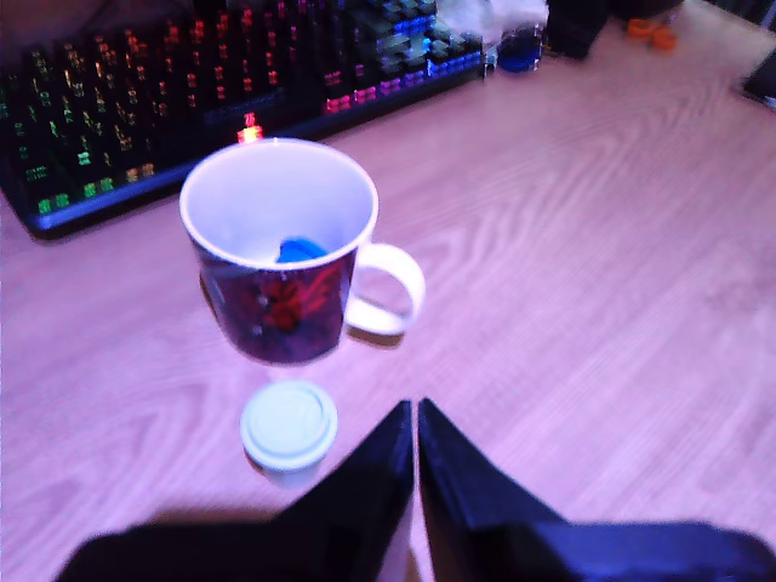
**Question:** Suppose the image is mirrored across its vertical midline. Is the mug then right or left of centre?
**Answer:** Right

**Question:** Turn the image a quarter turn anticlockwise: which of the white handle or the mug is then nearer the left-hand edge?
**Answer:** The mug

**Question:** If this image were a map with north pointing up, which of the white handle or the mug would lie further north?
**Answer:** The mug

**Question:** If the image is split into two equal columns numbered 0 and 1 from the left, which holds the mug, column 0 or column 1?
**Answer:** Column 0

